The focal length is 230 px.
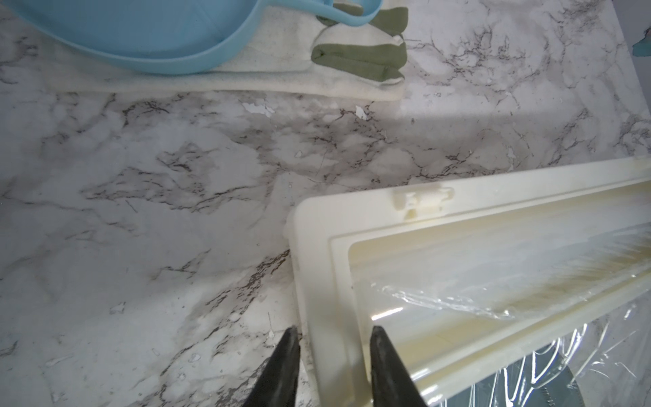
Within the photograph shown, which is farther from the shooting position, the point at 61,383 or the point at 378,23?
the point at 378,23

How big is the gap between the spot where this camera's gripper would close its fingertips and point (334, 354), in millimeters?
12

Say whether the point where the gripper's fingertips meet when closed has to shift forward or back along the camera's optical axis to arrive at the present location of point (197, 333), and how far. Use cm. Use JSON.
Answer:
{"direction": "forward", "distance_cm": 4.1}

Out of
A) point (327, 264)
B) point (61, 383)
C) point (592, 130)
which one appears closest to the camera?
point (327, 264)

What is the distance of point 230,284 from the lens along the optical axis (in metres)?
0.145

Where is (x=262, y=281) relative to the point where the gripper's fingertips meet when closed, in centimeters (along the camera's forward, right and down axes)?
(5.5, -4.4, -0.5)

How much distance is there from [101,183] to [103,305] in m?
0.063

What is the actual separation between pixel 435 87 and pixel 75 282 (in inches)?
11.53

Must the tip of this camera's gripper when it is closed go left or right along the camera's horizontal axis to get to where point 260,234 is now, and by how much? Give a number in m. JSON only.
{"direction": "left", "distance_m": 0.046}

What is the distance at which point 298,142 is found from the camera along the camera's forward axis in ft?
0.554

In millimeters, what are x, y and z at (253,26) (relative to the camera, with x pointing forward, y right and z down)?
(147, -48, -109)

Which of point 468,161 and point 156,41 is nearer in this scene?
point 156,41

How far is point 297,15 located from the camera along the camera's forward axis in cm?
16.4

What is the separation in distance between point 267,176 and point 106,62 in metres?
0.104

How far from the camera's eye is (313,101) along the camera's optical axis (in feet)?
0.575

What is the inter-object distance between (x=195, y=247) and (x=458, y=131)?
24.1 centimetres

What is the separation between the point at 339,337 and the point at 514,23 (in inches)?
14.67

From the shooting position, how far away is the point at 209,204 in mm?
146

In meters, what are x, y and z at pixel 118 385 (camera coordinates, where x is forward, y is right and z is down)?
(0.123, -0.113, 0.090)

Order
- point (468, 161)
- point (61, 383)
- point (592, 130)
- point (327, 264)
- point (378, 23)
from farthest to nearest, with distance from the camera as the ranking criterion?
point (592, 130), point (468, 161), point (378, 23), point (61, 383), point (327, 264)

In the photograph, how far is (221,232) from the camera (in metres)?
0.147

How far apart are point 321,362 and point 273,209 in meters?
0.098

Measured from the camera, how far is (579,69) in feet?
0.976

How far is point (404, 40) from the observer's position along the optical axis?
211 mm

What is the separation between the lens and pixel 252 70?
0.516 feet

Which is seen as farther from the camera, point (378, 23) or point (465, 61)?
point (465, 61)

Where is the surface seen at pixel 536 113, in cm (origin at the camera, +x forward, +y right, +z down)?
(26.0, 23.6, -10.1)
